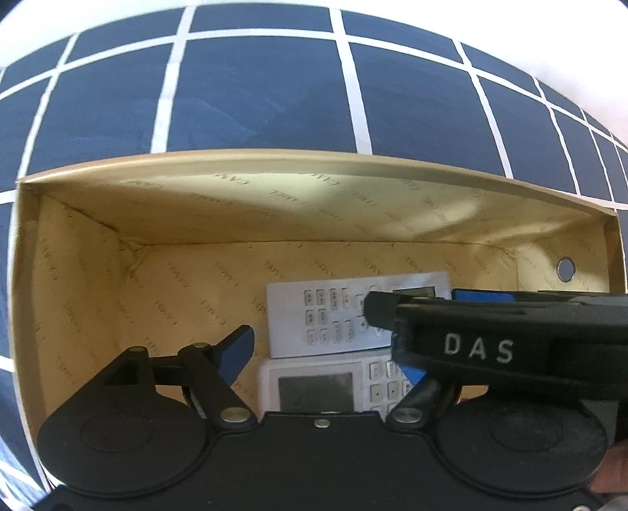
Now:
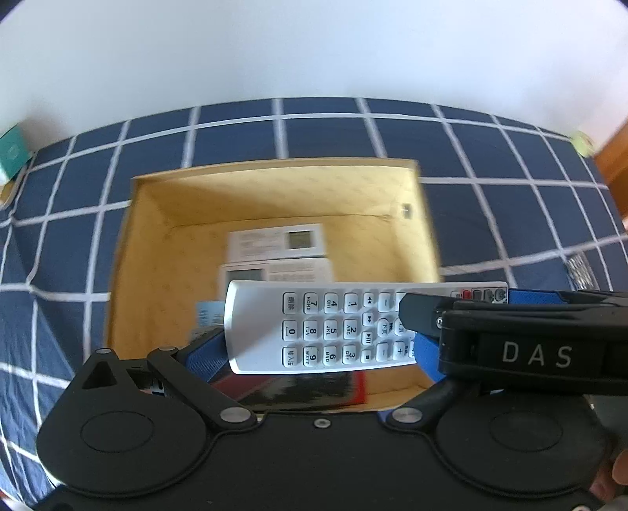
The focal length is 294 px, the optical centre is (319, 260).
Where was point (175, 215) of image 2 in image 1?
[138, 232]
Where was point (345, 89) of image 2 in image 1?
[441, 23]
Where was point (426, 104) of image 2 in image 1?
[528, 76]
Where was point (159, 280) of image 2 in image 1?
hidden
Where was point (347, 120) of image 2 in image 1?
[447, 69]
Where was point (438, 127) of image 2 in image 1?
[546, 113]
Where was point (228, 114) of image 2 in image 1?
[249, 20]
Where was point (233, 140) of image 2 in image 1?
[258, 63]
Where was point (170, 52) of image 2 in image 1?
out of view
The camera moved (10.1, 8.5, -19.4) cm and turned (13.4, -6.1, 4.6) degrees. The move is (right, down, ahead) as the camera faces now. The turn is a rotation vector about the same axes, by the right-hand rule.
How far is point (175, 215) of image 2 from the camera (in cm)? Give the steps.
Same point in image 1: (138, 232)
Lens distortion: too large to triangulate
Depth by eye ≈ 34.8 cm
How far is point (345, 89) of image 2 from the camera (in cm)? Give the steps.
Same point in image 1: (441, 23)
Lens distortion: too large to triangulate
Depth by eye ≈ 47.1 cm
